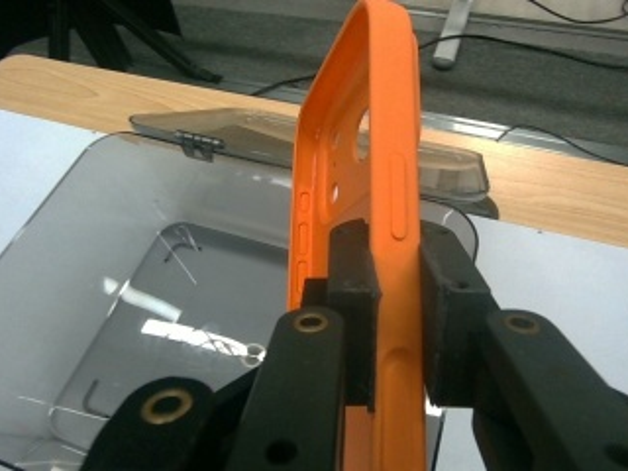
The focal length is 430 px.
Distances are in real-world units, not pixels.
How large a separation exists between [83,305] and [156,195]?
0.111m

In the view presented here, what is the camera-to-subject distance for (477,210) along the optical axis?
349 millimetres

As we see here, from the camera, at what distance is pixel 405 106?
0.097m

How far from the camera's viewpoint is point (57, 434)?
276 mm

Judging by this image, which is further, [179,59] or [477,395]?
[179,59]

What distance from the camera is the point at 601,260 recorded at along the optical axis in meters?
0.290

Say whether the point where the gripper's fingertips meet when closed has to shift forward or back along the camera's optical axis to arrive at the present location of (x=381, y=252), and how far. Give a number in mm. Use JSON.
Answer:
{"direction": "back", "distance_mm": 24}

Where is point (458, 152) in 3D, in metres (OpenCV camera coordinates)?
(0.125, -0.072, 0.360)

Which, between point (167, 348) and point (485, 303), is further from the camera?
point (167, 348)

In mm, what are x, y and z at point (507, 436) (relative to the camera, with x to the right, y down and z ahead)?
(30, 31, 63)

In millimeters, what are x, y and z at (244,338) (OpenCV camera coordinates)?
(-46, 70, 293)

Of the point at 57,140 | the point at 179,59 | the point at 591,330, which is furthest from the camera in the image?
the point at 179,59

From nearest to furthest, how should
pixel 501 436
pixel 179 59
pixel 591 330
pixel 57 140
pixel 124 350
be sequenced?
pixel 501 436 < pixel 591 330 < pixel 124 350 < pixel 57 140 < pixel 179 59

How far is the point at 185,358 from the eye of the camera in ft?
0.954

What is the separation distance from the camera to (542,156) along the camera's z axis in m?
0.369

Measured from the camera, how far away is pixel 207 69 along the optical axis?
1.522 m

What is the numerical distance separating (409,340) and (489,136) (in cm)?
127.1

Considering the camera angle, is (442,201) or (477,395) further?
(442,201)

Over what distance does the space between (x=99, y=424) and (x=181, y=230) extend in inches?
5.62

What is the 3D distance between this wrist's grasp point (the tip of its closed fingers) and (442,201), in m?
0.121

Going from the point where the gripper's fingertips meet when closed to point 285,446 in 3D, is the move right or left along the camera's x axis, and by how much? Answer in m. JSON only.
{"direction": "left", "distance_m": 0.021}

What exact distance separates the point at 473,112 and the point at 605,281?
110.4 centimetres

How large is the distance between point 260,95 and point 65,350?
1.267m

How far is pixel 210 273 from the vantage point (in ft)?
1.054

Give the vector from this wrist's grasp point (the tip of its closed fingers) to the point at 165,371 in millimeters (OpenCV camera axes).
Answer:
(-114, 83, 176)

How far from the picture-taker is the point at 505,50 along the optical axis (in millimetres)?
1396

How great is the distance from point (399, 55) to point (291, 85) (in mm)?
1426
